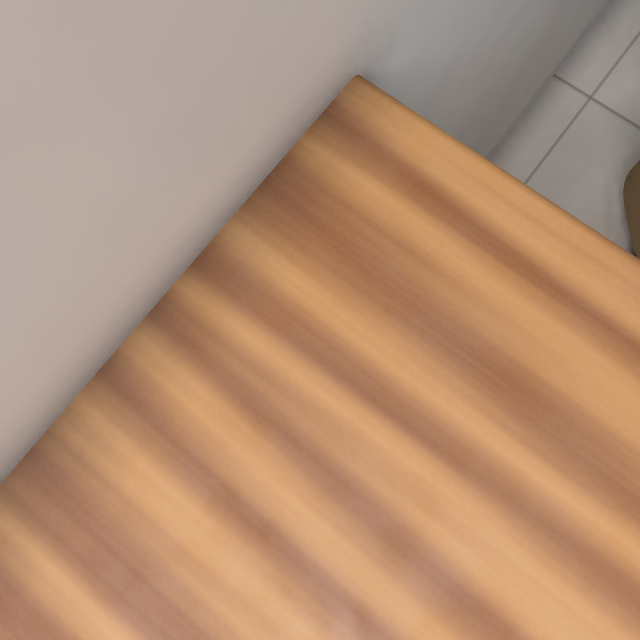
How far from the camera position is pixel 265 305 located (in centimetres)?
29.0

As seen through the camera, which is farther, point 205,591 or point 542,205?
point 542,205

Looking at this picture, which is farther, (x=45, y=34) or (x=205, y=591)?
(x=205, y=591)

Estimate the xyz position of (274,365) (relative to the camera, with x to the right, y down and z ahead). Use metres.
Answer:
(-0.021, 0.021, 0.283)

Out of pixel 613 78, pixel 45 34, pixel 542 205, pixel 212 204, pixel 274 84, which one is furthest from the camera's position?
pixel 613 78

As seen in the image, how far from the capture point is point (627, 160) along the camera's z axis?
1088mm

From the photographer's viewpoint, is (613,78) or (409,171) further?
(613,78)

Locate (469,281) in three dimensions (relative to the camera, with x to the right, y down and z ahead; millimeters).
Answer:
(72, -18, 291)

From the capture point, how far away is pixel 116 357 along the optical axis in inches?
11.25

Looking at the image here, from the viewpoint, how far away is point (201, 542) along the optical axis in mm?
265

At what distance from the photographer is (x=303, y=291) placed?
0.291 metres

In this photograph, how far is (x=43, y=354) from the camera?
0.234m

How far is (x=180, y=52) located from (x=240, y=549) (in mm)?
198

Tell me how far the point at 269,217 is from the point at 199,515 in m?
0.144

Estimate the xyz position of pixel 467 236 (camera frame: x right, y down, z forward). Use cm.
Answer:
(7.2, -4.1, 29.6)

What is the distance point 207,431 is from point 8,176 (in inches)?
5.86

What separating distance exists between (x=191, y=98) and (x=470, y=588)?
0.738ft

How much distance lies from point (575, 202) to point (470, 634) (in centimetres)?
96.6

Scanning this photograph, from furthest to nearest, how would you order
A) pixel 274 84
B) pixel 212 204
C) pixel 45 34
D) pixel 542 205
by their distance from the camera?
pixel 542 205 > pixel 212 204 > pixel 274 84 > pixel 45 34

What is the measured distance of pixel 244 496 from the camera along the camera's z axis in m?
0.269

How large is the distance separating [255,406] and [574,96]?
108.0cm

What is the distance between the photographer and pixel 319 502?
10.54 inches

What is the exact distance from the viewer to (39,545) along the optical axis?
0.873 feet
